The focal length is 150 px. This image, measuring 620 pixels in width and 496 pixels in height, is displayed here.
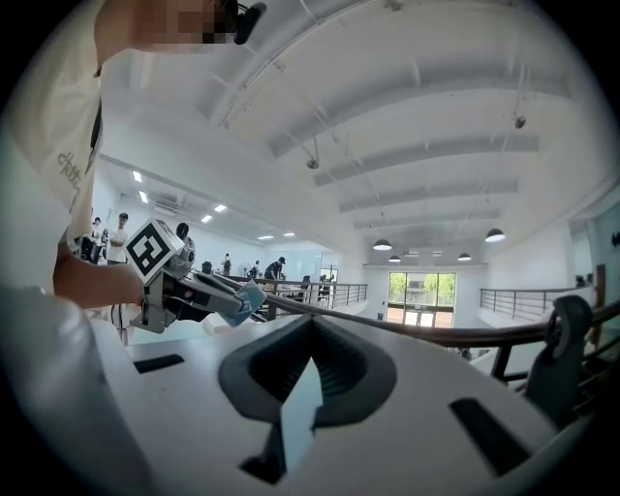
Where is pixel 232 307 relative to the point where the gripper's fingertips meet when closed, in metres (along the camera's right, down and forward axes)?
(-0.112, 0.041, 0.088)

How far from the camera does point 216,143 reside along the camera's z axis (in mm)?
2004

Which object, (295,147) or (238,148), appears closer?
(238,148)

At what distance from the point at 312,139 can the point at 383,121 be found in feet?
4.28

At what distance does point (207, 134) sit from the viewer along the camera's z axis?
72.86 inches

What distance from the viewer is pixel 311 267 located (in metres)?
5.28

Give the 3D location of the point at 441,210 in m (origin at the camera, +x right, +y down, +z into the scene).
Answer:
(4.148, -1.105, 3.718)

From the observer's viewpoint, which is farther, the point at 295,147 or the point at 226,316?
the point at 295,147

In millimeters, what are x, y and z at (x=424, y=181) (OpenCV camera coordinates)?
(2895, -1627, 3023)

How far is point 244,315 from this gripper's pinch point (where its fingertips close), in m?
0.16

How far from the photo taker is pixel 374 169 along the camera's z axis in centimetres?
290.0

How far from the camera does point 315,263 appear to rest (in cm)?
525.6

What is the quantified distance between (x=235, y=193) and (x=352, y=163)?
2.56 metres

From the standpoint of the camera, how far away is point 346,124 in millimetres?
2010

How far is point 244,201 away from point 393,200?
392.7 cm

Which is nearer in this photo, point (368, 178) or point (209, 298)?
point (209, 298)

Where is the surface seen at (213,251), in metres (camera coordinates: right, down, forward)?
(-3.992, 0.253, 5.328)

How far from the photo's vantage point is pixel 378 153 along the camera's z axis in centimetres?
266.5

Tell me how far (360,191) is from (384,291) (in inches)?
157.31

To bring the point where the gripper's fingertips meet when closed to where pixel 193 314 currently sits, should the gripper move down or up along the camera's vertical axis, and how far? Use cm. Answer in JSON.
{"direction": "down", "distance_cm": 5.7}

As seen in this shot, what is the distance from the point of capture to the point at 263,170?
9.268ft

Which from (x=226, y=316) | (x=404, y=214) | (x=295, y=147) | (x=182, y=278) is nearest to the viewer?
(x=182, y=278)

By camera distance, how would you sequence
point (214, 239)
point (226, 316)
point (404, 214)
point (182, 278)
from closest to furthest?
1. point (182, 278)
2. point (226, 316)
3. point (404, 214)
4. point (214, 239)

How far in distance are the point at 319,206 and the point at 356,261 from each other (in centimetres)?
270.6

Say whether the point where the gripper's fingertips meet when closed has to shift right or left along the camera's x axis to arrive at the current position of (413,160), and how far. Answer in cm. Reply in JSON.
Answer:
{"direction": "right", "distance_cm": 207.1}

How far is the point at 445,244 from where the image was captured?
14.695 ft

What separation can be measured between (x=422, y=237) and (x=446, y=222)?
1.22m
